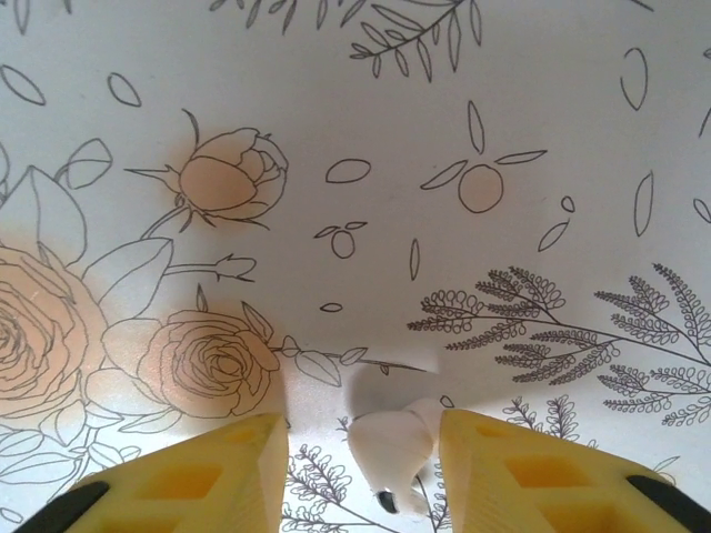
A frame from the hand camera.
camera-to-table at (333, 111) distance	76 millimeters
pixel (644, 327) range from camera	98 millimeters
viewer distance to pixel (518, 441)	74 millimeters
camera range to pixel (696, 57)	79 millimeters
